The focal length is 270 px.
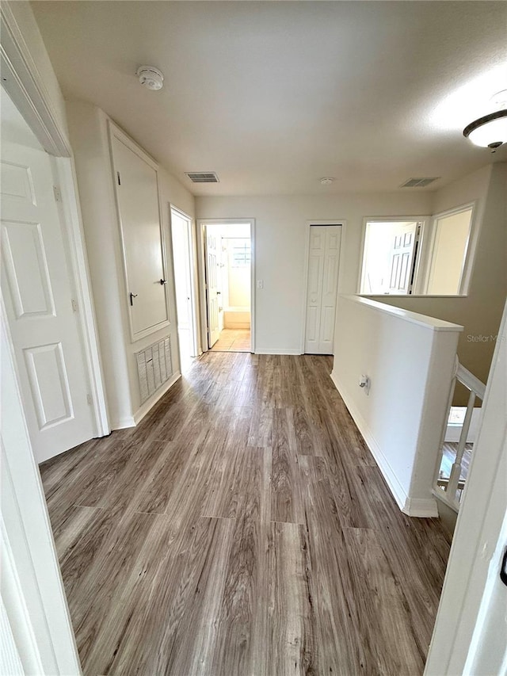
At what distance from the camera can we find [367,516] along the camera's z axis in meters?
1.55

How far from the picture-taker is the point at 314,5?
1183mm

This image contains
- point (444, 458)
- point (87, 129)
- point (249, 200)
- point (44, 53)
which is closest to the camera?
point (44, 53)

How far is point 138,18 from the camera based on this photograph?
1.25 metres

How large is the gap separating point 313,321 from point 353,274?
3.10 ft

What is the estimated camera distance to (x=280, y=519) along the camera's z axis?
1521 millimetres

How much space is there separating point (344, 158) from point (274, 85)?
4.34 ft

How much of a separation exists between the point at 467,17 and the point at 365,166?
174cm

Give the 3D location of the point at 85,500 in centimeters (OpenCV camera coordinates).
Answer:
(-102, 98, 166)

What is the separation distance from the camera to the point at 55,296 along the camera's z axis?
1897 mm

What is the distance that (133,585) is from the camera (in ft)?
3.96

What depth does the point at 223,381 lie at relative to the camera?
3.46 meters

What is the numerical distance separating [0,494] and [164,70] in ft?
6.87

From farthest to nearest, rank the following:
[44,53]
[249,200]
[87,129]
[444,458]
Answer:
[249,200], [444,458], [87,129], [44,53]

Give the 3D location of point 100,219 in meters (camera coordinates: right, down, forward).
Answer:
(-1.14, -0.89, 2.04)

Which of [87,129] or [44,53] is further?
[87,129]

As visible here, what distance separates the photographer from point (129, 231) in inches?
91.7

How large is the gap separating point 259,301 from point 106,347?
104 inches

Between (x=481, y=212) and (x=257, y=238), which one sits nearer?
(x=481, y=212)

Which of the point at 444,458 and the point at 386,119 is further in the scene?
the point at 444,458

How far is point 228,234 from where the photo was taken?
21.5ft

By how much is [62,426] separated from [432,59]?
3.28 m

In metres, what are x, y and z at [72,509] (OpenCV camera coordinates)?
(-1.05, 1.00, 1.59)
